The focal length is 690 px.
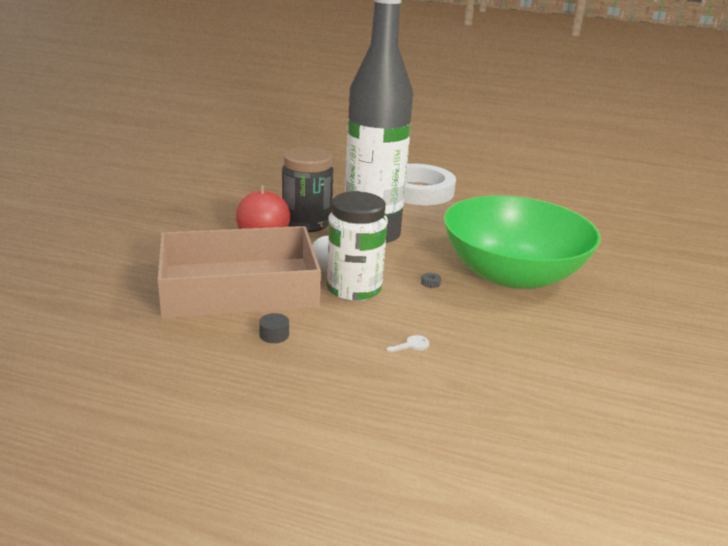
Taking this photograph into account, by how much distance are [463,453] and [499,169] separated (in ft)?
2.262

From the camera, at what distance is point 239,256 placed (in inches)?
31.62

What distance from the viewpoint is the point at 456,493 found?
51.3 centimetres

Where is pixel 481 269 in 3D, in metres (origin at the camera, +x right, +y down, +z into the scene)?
(0.130, -0.004, 0.761)

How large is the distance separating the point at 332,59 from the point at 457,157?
0.789 m

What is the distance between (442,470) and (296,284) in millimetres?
265

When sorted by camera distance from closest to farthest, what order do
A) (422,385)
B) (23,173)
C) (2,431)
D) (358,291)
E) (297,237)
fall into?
(2,431), (422,385), (358,291), (297,237), (23,173)

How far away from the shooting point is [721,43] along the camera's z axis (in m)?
2.438

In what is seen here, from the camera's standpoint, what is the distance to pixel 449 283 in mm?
795

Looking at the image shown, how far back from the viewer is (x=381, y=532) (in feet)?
1.566

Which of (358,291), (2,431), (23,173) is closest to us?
(2,431)

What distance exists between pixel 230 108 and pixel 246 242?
66.2 centimetres

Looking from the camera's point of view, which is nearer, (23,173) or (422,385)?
(422,385)

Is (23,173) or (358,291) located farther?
(23,173)

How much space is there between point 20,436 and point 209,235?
31.1cm

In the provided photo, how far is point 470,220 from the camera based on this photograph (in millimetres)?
861

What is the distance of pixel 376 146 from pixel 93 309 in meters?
0.362

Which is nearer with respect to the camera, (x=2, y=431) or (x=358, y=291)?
(x=2, y=431)

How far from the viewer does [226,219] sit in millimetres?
914

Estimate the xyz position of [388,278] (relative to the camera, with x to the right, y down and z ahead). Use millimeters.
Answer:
(28, 6, 798)

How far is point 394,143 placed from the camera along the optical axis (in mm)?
815

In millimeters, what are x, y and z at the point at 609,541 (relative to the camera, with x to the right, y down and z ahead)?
(171, 188, 481)

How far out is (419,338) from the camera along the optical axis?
0.685 meters
